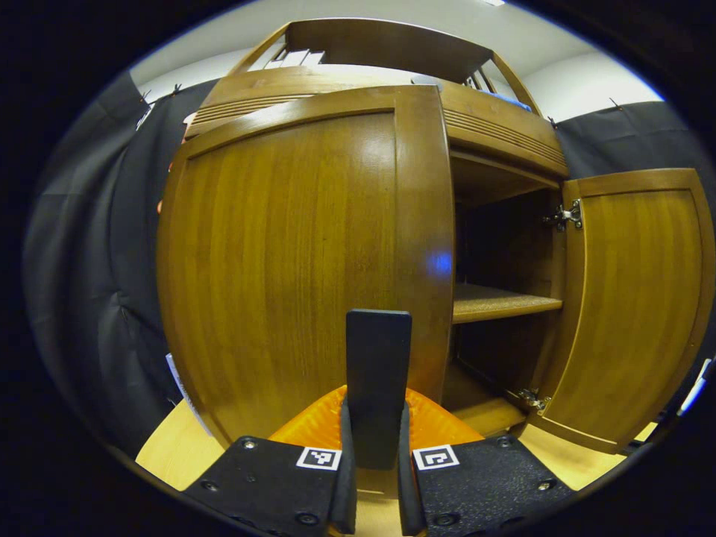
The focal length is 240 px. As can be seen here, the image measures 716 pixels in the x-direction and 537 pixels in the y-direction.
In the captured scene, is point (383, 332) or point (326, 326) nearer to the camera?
point (383, 332)

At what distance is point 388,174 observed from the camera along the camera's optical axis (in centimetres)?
14.8

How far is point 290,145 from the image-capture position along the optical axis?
0.492 feet

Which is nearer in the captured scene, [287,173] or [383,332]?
[383,332]

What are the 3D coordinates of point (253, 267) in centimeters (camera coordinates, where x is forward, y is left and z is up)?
(15.3, 7.1, 0.1)

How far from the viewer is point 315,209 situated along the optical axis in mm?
152

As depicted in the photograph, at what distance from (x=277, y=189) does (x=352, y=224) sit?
60 mm

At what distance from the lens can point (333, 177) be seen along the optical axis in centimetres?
15.1

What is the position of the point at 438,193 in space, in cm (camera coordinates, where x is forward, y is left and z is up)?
(14.3, -5.2, 5.6)

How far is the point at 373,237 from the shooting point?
15.4 centimetres

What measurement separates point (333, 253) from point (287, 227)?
0.119 feet

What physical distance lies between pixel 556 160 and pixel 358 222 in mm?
236

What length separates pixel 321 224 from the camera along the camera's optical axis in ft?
0.501

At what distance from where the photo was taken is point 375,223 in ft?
0.503

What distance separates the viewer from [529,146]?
16.1 centimetres

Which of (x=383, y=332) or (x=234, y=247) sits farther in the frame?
(x=234, y=247)

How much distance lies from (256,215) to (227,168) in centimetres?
5.8

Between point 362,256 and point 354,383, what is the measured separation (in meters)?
0.089

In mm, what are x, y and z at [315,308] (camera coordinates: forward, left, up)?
(155, 29, -30)

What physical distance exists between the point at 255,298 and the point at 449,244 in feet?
0.445

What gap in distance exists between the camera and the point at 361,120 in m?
0.148
